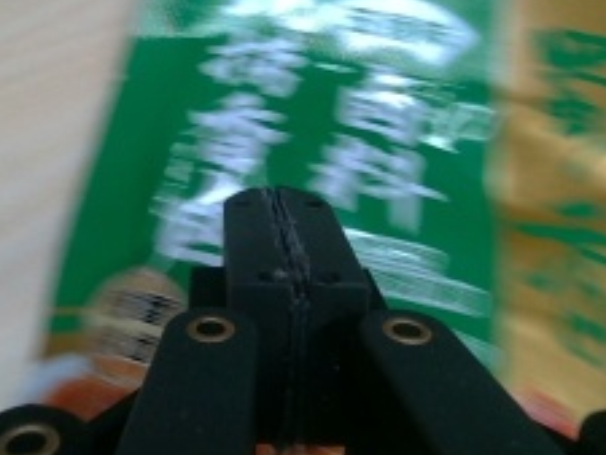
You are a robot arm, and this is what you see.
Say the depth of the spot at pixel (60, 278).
Close to 13.5 cm.
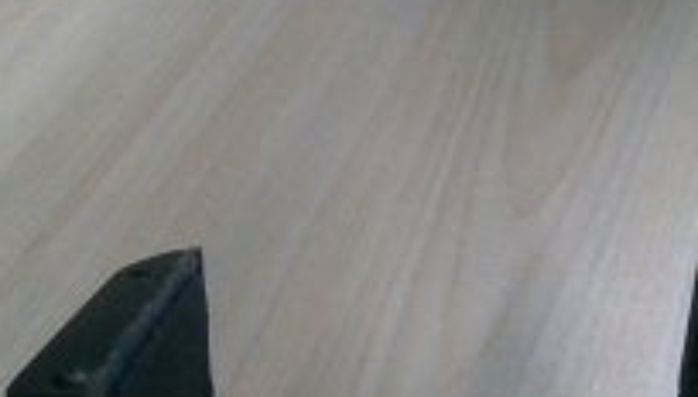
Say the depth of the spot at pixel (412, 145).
Close to 16.6 cm.
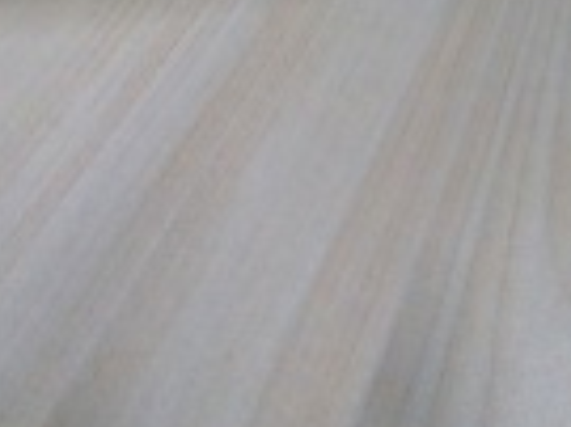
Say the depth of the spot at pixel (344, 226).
Close to 15.5 cm.
